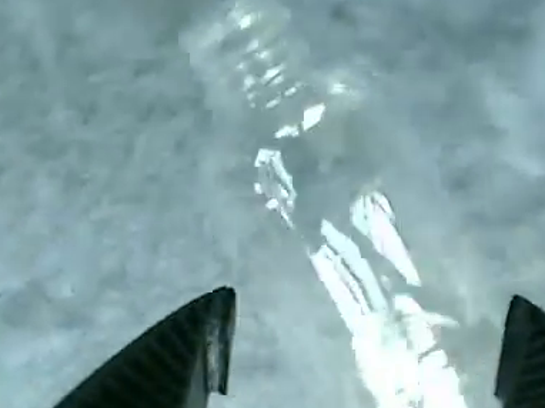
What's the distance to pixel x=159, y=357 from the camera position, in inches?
The depth is 4.0 in.

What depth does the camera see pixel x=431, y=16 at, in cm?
Looks like 12.2 cm.

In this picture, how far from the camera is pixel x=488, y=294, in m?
Close to 0.147 m.

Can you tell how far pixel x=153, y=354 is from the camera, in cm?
Looks like 10.3 cm.

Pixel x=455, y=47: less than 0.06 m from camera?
No

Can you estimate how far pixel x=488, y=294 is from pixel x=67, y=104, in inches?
Roughly 4.0 in.

